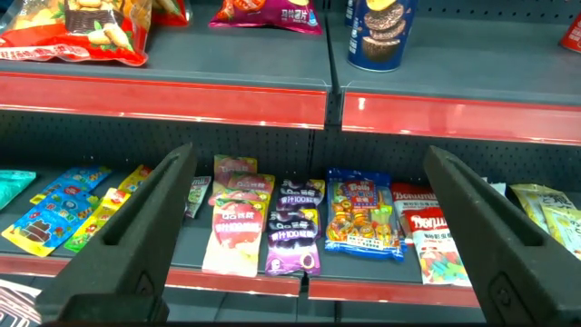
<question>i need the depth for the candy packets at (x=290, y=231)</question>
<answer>0.647 m</answer>
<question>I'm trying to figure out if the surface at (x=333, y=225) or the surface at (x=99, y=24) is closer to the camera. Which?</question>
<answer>the surface at (x=99, y=24)</answer>
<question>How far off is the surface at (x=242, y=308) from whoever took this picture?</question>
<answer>0.914 m</answer>
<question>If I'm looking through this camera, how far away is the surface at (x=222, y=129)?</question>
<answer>0.706 m</answer>
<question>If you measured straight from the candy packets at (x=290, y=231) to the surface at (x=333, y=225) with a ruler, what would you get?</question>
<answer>0.094 m</answer>
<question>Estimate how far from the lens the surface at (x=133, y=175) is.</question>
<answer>0.764 m</answer>
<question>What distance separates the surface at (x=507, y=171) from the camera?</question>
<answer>0.772 m</answer>
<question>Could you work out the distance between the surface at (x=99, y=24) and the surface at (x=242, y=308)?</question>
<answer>0.841 m</answer>
